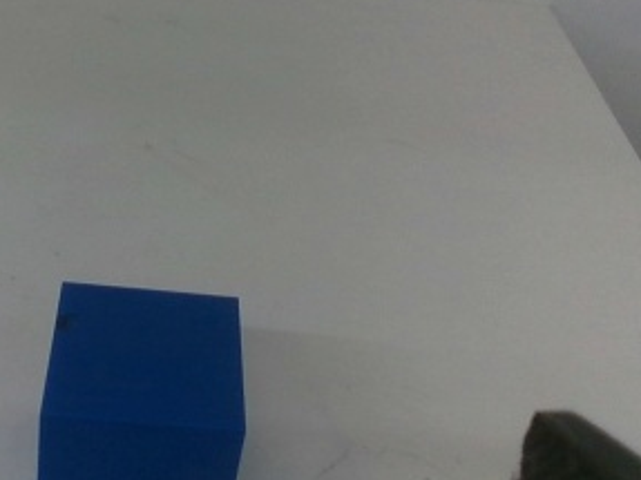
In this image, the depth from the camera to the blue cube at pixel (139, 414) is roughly 0.237 m.
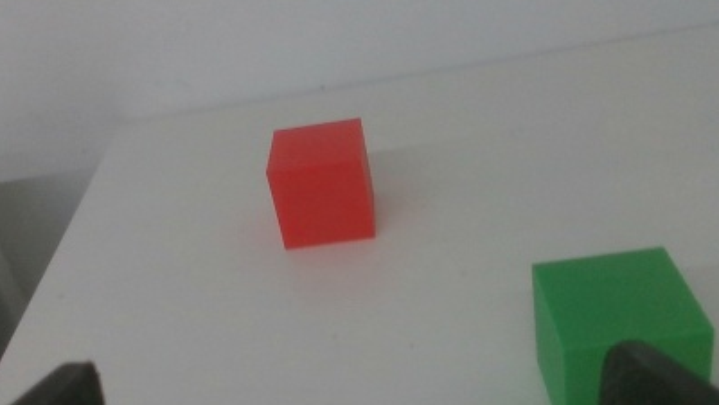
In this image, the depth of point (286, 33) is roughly 0.607 m.
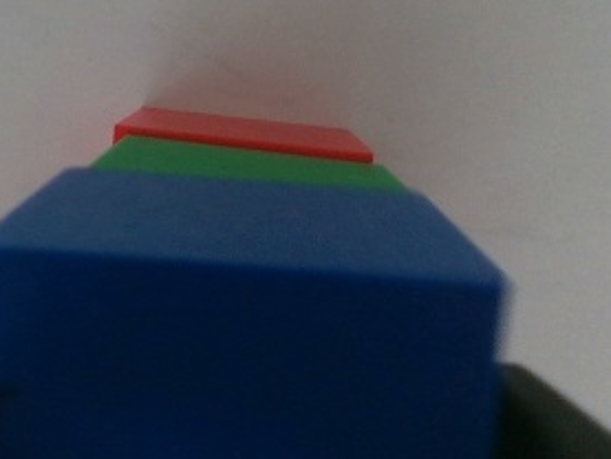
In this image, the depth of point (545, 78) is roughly 0.240 m.
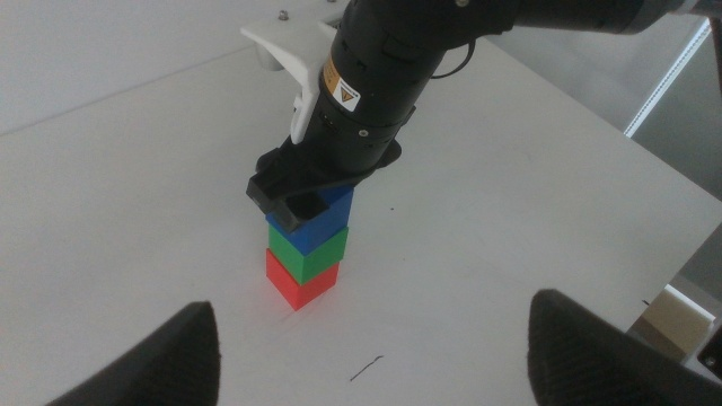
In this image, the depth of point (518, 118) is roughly 0.713 m.
